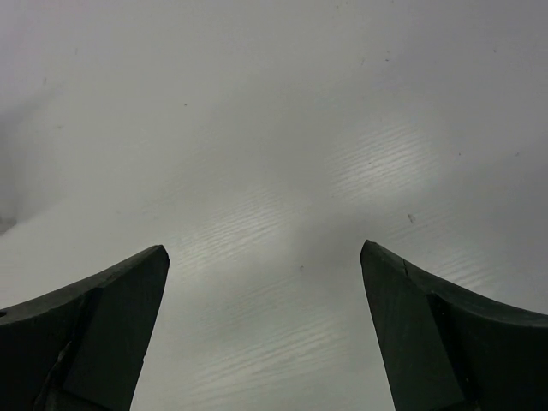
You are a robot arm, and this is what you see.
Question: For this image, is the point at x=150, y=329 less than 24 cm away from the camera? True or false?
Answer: True.

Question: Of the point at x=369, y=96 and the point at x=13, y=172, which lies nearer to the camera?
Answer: The point at x=369, y=96.

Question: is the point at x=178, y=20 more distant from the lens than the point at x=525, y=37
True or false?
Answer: True.

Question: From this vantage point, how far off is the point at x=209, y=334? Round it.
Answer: 28 cm.

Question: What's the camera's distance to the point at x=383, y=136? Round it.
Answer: 25 cm.

